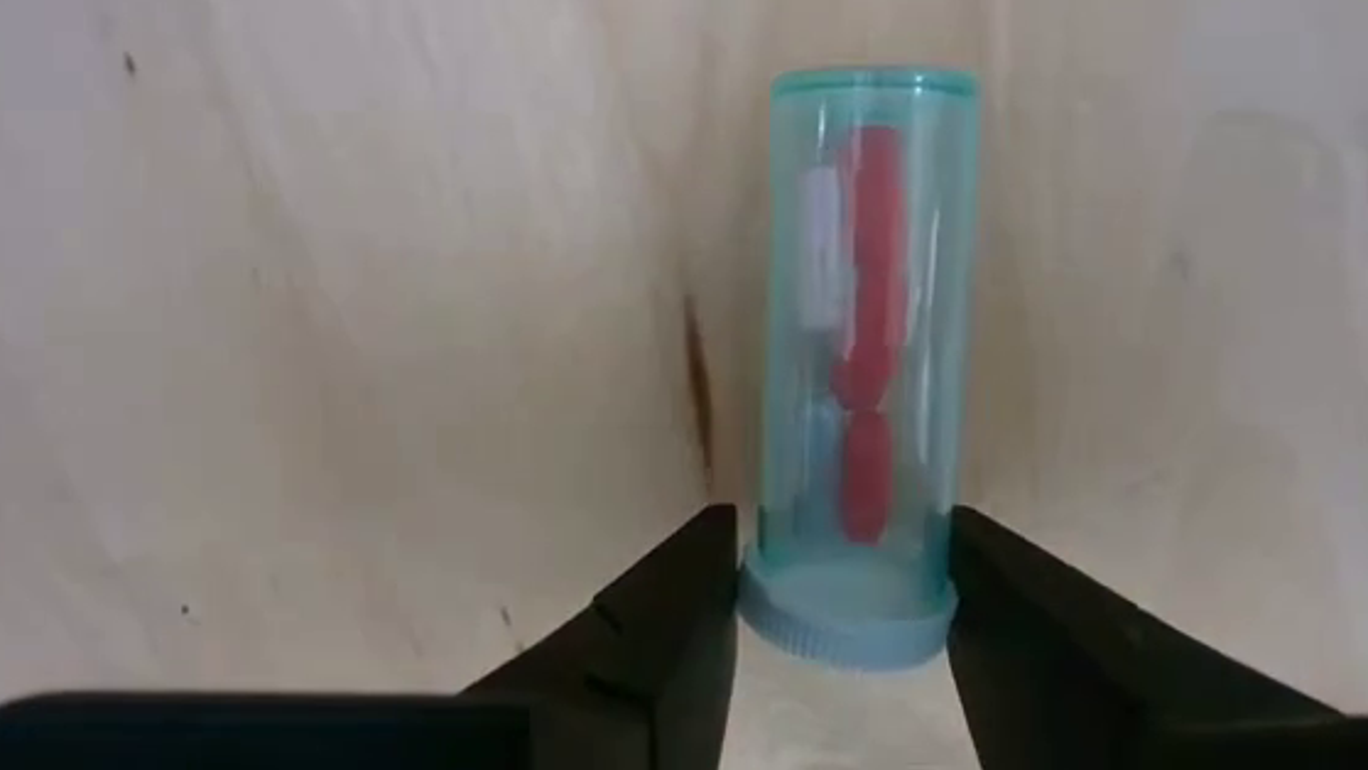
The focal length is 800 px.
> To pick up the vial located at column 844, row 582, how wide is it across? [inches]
1.0 in
